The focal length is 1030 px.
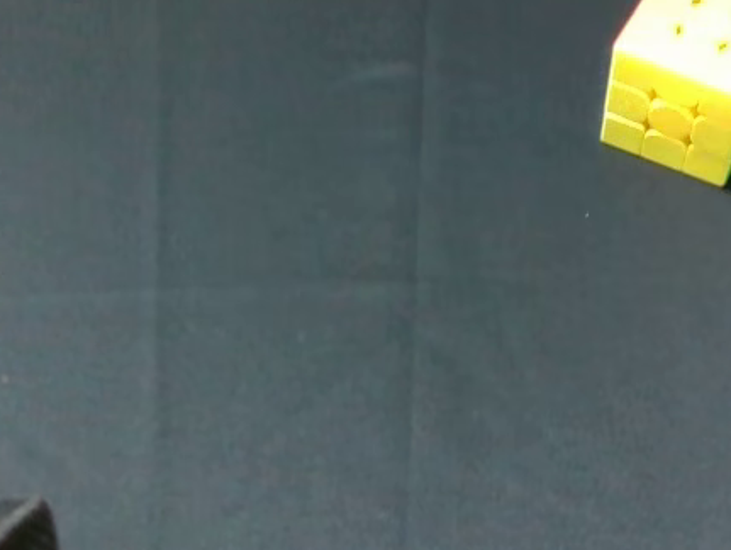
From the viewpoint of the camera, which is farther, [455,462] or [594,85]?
[594,85]

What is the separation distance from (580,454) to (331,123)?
187mm

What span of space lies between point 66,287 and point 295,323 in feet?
0.31

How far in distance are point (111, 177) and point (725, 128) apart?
257mm

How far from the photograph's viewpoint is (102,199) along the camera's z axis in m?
0.45

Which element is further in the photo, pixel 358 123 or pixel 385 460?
pixel 358 123

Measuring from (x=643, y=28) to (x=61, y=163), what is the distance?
25.2 cm

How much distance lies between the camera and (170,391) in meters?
0.40

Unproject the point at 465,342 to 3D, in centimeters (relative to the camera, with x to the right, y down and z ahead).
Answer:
(3.9, 2.6, 40.1)

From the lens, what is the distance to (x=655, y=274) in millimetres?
410

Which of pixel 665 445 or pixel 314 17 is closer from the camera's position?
pixel 665 445

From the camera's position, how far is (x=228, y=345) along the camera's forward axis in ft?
1.34

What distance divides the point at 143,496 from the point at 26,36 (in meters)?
0.24

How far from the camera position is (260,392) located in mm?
397

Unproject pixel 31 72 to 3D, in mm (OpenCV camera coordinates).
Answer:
(-153, -93, 493)

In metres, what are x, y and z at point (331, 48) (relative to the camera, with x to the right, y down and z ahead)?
(-0.016, -0.106, 0.487)

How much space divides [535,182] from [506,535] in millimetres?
154

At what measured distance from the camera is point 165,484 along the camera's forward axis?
1.249 ft

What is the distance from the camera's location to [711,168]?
16.57 inches

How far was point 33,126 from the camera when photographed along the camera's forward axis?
1.559 feet

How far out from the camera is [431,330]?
1.329 ft
